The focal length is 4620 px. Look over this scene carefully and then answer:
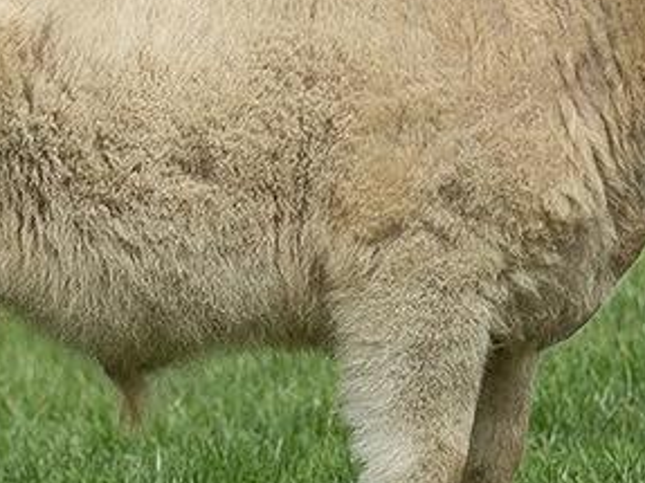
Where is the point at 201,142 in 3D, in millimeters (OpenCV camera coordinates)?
(-236, -192, 8981)

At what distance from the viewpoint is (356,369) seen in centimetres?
901

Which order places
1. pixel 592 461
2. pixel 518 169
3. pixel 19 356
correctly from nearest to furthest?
pixel 518 169
pixel 592 461
pixel 19 356

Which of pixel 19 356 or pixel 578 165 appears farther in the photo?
pixel 19 356

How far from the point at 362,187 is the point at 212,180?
302mm

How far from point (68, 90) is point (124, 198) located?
237 mm

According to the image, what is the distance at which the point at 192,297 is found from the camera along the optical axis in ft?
29.7

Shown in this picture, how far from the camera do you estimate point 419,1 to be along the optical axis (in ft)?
30.3

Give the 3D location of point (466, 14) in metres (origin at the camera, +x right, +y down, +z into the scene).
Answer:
(0.29, -0.45, 9.22)

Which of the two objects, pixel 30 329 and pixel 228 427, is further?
pixel 228 427

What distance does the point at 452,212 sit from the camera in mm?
8884

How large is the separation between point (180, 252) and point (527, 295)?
2.26 feet

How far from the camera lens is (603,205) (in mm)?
9128

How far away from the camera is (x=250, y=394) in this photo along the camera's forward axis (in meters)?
12.5

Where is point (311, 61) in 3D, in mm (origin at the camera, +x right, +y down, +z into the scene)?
(-22, -352, 9043)

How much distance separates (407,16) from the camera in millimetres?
9183

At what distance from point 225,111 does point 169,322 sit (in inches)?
17.8

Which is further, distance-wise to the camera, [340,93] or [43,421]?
[43,421]

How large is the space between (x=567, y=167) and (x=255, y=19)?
0.69 metres

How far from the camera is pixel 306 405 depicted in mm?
12147

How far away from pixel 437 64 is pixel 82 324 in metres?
0.87

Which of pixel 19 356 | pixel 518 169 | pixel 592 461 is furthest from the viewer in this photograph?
pixel 19 356

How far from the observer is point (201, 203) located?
29.5 feet
